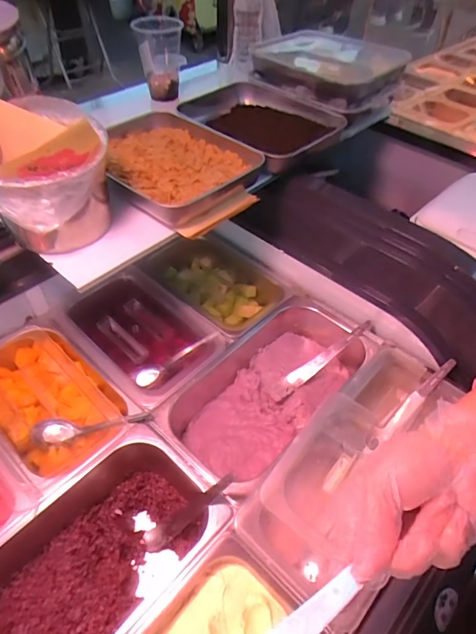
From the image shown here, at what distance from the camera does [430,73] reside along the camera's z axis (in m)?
1.617

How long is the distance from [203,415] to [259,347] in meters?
0.146

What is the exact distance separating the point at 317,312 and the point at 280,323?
0.065 meters

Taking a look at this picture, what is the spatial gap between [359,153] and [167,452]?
2.230 ft

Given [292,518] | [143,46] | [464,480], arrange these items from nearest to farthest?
[464,480]
[292,518]
[143,46]

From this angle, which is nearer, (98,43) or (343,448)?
(343,448)

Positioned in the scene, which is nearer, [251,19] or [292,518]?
[292,518]

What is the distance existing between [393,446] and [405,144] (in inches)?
27.78

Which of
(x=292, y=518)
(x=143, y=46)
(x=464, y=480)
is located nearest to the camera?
(x=464, y=480)

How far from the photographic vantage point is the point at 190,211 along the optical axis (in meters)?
0.570

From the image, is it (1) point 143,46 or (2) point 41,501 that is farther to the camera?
(1) point 143,46

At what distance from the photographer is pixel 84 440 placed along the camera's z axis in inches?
23.81

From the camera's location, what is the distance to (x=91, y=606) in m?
0.504

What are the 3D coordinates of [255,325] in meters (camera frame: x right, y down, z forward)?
(0.028, 0.014, 0.683)

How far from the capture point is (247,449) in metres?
0.622

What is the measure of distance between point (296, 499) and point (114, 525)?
0.783 ft

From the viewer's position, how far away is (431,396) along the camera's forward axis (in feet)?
2.045

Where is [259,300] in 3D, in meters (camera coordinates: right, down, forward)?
(0.041, -0.032, 0.834)

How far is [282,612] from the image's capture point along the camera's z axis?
458 mm

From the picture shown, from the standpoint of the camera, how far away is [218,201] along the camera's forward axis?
596mm

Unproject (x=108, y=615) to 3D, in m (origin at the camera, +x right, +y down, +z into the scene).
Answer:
(-0.148, 0.341, 0.501)

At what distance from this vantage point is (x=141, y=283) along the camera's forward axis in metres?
0.734

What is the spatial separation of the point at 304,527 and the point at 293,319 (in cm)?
34.3
